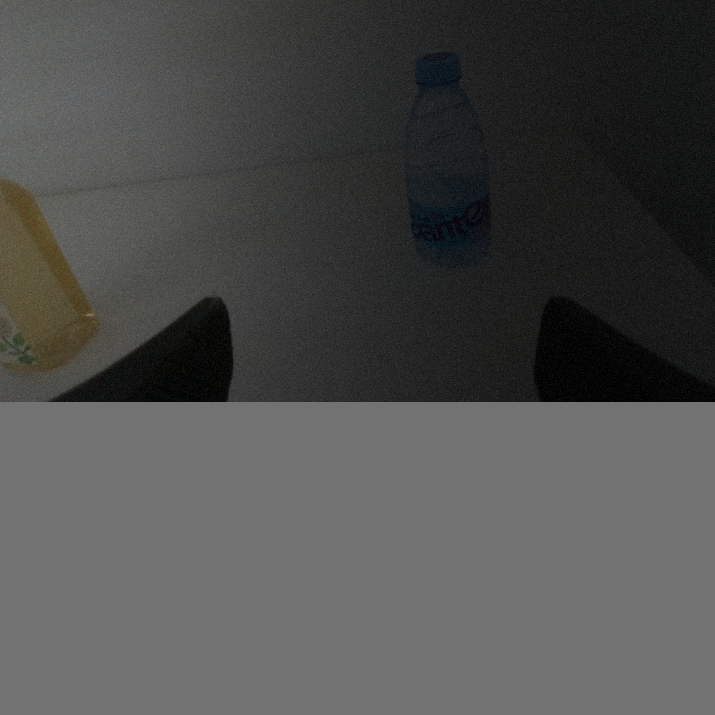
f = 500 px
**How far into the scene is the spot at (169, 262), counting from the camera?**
484 millimetres.

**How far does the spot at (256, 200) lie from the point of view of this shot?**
572 millimetres.

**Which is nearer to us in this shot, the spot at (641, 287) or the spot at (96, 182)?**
The spot at (641, 287).

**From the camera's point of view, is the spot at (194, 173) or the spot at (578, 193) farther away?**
The spot at (194, 173).

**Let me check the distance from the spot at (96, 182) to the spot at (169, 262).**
265 millimetres.

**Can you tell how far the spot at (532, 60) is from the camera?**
573 millimetres.

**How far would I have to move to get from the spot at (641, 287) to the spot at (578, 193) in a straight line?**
141 millimetres.

